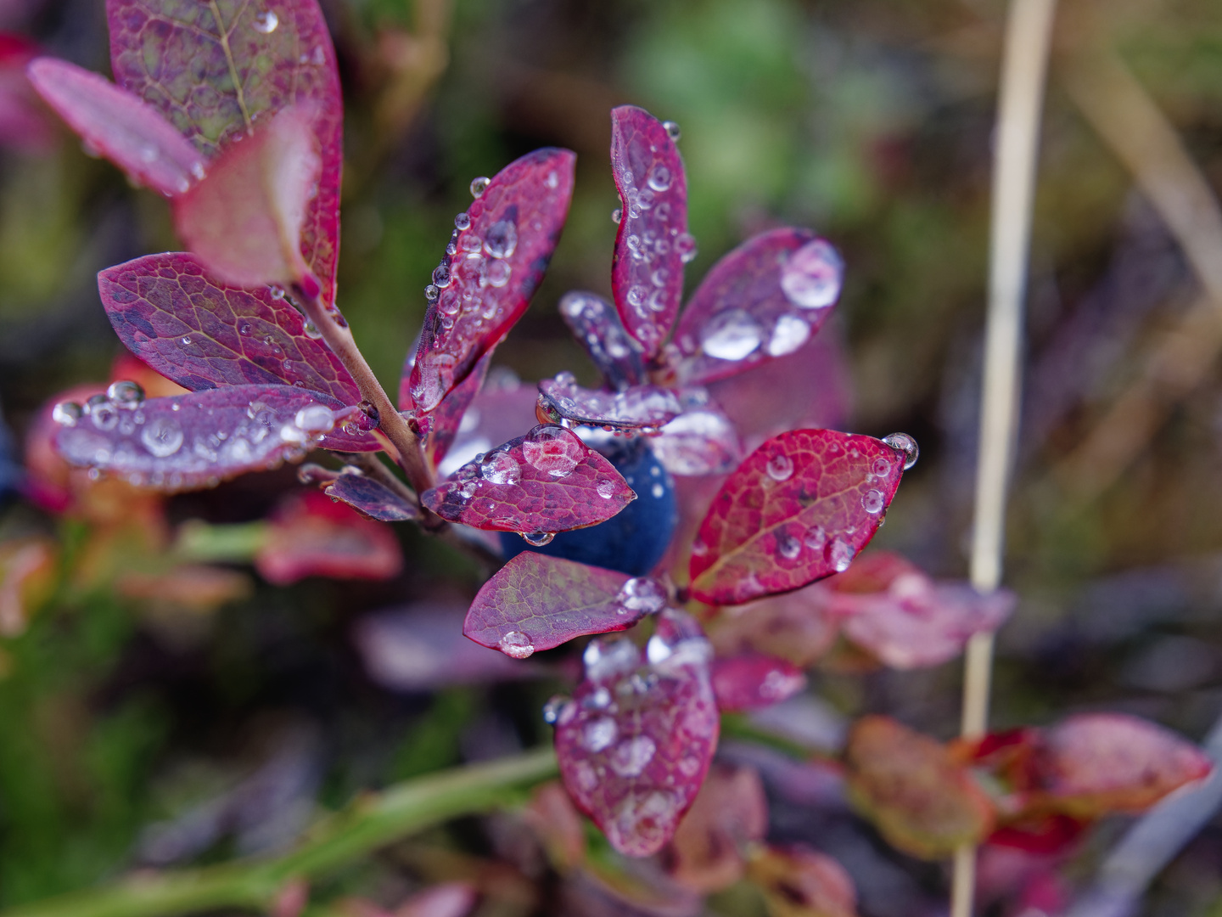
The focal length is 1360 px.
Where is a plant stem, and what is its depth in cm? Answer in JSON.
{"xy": [371, 392], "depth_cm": 5.7}
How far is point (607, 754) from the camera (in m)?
0.063
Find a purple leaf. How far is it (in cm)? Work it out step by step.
Location: (194, 434)
Edge pixels: (58, 447), (346, 413)
Apparent size = √((346 - 58)² + (447 - 413)²) = 290 px
True size ≈ 1.1 cm
Distance from the camera = focal length · true size / apparent size = 1360 · 1.1 / 290 = 5.2 cm
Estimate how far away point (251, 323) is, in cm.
5.8
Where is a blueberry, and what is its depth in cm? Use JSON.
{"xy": [626, 527], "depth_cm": 6.5}
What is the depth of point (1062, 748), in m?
0.080
